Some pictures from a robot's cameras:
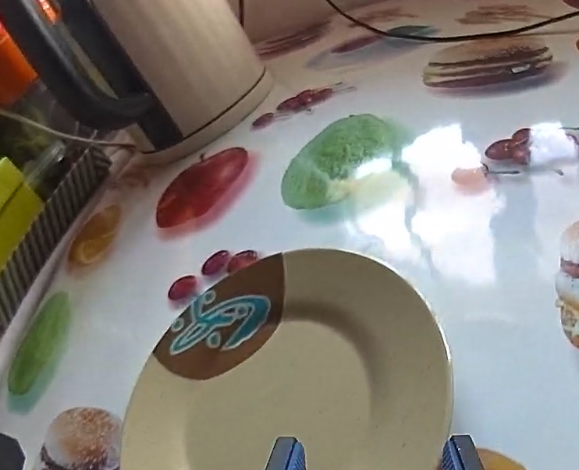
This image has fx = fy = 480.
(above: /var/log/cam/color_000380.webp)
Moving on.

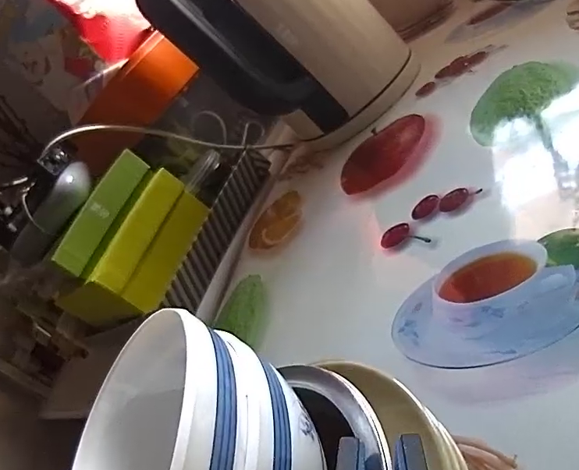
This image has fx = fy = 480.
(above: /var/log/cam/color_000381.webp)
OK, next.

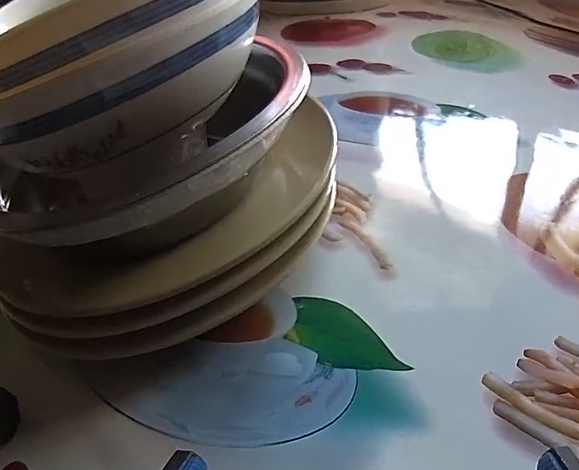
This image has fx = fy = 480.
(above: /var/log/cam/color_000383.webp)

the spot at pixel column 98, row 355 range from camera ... 13.7 cm
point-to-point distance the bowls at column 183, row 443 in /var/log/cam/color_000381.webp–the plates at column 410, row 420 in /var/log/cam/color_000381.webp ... 8.4 cm
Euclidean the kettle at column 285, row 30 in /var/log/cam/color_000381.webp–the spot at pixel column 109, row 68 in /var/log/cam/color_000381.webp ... 28.9 cm
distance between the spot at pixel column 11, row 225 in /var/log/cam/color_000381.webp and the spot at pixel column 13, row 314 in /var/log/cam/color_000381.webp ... 52.8 cm
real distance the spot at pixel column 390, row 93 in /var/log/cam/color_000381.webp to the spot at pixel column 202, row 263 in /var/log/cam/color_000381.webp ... 24.5 cm
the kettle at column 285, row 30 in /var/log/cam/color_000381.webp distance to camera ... 38.1 cm
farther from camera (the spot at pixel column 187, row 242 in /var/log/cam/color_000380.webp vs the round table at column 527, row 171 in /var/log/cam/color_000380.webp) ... The spot at pixel column 187, row 242 in /var/log/cam/color_000380.webp
